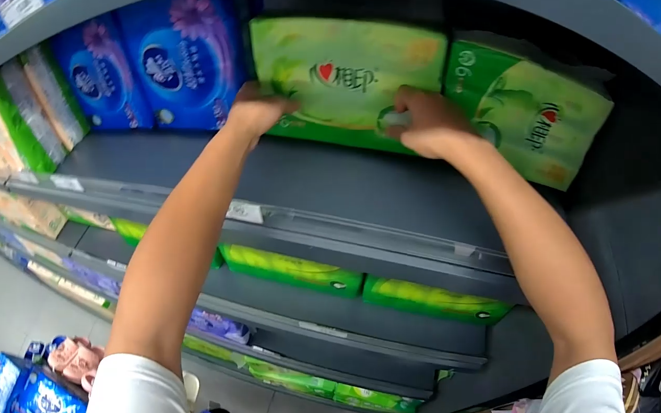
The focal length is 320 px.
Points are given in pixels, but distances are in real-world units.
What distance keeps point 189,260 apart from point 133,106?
0.467 metres

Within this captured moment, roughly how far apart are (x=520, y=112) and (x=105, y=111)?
780 mm

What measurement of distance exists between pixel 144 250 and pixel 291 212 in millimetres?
200

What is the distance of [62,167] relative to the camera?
1.726ft

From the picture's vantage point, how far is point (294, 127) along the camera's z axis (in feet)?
1.605

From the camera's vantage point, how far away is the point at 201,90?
483 mm

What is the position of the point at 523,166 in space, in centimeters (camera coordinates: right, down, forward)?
(31.0, -7.2, 44.4)

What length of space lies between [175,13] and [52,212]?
87.6cm

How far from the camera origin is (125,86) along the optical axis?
497mm

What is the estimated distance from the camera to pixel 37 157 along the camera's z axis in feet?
1.485

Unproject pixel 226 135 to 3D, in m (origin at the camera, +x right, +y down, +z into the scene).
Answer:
(-0.106, -0.076, 0.316)

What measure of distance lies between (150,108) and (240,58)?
23.1 centimetres

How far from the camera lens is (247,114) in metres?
0.339

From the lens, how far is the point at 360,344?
62.8cm

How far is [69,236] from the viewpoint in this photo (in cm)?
84.5

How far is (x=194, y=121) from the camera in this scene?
542mm

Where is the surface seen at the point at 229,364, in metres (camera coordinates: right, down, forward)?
(-0.466, 0.739, 1.319)
